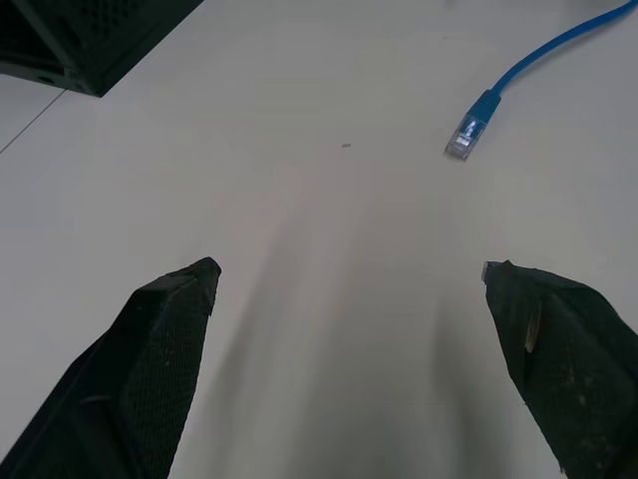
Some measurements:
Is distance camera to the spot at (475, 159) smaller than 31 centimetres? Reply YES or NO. YES
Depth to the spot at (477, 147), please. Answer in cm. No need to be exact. 19 centimetres
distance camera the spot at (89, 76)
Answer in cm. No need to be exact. 25 centimetres
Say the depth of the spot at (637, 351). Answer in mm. 60 millimetres
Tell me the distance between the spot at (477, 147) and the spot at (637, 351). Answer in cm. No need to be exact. 15 centimetres
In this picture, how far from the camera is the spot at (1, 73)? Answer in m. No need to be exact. 0.30 metres
